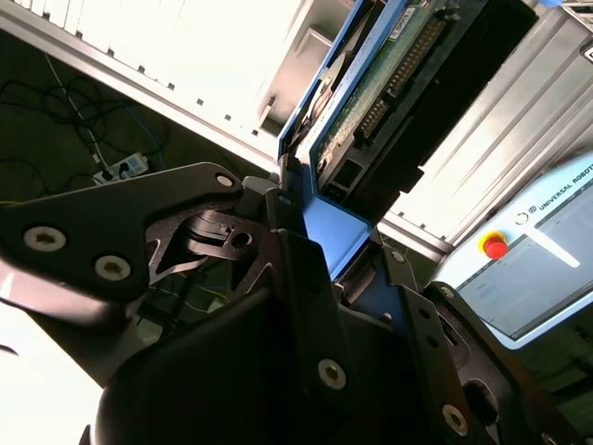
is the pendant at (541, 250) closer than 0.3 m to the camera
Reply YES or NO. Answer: NO.
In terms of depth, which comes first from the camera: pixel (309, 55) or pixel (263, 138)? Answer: Pixel (309, 55).
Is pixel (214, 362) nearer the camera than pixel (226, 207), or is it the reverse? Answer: Pixel (214, 362).
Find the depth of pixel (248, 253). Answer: 0.12 m.
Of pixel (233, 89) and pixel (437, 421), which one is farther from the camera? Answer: Pixel (233, 89).
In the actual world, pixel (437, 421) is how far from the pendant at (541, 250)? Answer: 0.55 m.
